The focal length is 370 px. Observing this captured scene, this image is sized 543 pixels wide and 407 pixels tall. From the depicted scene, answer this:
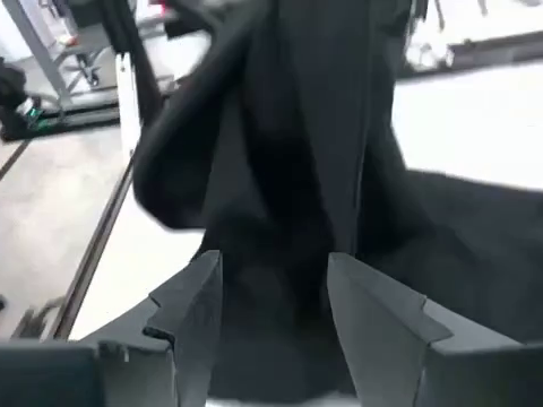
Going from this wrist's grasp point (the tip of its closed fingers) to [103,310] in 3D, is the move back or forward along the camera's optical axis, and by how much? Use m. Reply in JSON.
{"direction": "forward", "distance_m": 0.226}

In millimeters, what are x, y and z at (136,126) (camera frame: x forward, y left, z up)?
(515, 195, 112)

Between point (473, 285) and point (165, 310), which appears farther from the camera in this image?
point (473, 285)

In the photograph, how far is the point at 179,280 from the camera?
8.1 centimetres

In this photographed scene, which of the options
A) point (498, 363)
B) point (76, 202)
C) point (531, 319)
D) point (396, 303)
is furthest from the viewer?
point (76, 202)

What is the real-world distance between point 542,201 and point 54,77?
295.6 centimetres

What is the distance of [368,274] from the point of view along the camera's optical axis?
0.294 ft

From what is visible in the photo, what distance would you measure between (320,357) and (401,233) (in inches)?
4.94

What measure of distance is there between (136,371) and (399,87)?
0.578m

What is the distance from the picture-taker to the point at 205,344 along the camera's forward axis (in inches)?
3.36

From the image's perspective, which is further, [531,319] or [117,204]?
[117,204]

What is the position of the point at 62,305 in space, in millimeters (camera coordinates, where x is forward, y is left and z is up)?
(339, 203, -100)

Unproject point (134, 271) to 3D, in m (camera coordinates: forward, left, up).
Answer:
(0.366, 0.142, -0.070)

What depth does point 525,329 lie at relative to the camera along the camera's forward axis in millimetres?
268

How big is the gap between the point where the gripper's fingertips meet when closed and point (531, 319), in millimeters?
251

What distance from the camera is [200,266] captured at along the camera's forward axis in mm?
91

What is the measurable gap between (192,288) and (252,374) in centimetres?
21.3

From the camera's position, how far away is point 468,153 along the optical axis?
429mm

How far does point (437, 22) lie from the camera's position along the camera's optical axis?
0.597 m

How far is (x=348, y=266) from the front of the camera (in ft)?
0.312

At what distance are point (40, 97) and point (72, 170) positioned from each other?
5.622 ft

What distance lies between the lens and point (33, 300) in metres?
1.426

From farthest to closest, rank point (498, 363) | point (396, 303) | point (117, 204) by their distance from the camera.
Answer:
point (117, 204) → point (396, 303) → point (498, 363)

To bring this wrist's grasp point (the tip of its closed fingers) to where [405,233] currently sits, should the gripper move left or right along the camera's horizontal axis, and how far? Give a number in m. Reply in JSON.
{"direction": "right", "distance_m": 0.112}

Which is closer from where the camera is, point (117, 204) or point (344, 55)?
point (344, 55)

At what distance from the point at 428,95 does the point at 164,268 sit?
421 mm

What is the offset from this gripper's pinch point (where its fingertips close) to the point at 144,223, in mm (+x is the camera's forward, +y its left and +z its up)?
(305, 149, -4)
